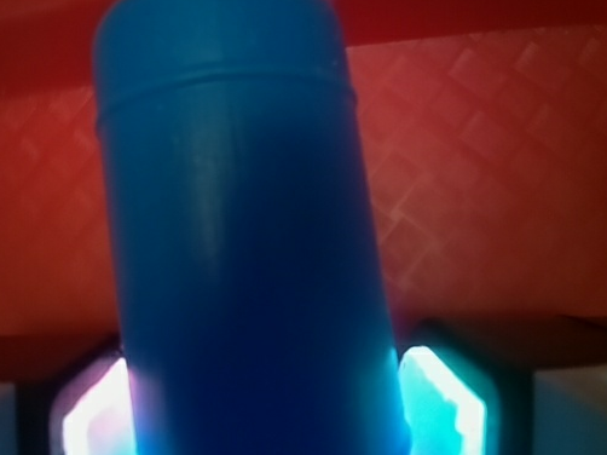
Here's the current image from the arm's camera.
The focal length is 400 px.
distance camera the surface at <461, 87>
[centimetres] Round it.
8 centimetres.
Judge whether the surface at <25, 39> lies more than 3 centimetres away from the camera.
yes
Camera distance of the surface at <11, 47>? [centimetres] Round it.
Around 7 centimetres.
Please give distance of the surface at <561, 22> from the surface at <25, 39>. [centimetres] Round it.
The distance is about 11 centimetres.
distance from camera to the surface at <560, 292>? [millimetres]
84 millimetres or so.
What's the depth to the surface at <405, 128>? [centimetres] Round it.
The depth is 8 centimetres.
